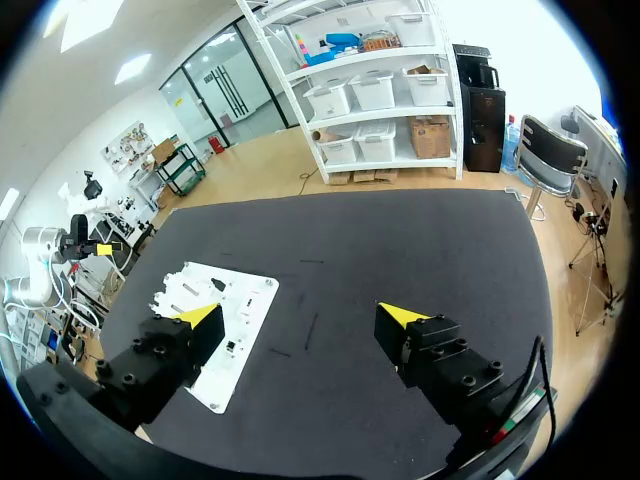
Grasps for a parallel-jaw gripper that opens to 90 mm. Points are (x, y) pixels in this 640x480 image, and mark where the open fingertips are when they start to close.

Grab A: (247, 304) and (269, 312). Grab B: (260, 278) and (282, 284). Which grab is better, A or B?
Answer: A

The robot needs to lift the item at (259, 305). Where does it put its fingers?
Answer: [[248, 329], [267, 286]]

